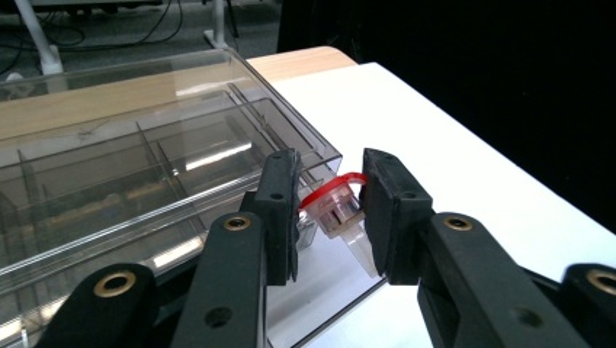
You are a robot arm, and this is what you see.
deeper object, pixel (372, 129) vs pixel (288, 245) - pixel (372, 129)
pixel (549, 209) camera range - 33.3 centimetres
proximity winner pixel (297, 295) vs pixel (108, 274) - pixel (108, 274)
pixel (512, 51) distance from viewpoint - 84.5 centimetres
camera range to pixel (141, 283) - 6.0 centimetres
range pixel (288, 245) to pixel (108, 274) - 4.1 centimetres
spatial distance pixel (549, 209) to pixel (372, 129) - 20.7 centimetres
